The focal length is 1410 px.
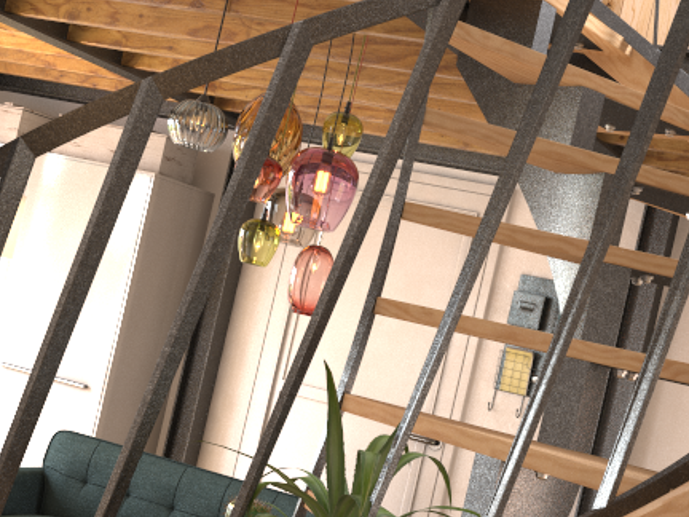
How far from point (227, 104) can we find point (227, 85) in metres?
0.45

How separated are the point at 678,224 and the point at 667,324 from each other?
4.23m

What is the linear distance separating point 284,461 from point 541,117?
16.8 ft

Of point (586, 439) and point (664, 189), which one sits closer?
point (586, 439)

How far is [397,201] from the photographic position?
3.25m

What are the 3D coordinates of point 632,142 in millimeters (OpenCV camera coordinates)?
(478, -192, 2335)

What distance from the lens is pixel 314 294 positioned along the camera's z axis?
4.57m

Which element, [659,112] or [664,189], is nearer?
[659,112]

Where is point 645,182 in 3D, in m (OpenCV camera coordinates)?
(0.73, -0.18, 3.40)

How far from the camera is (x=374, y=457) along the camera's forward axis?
7.37 ft

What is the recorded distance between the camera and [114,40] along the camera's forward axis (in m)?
5.89

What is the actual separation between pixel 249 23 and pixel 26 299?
273 centimetres

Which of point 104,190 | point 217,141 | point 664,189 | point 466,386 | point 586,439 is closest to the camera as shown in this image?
point 104,190

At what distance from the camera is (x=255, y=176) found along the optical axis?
2236 millimetres

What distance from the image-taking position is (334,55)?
4981mm

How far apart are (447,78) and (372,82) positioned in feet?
0.99

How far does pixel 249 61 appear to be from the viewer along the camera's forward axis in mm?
2245

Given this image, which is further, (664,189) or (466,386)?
(466,386)

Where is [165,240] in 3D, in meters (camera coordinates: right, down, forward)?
(-0.91, -0.09, 7.25)

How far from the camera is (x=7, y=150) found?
93.6 inches

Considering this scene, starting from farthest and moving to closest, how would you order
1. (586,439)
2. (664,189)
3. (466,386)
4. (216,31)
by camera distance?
(466,386), (216,31), (664,189), (586,439)

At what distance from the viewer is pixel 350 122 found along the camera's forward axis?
14.9 feet

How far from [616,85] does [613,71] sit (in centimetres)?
58
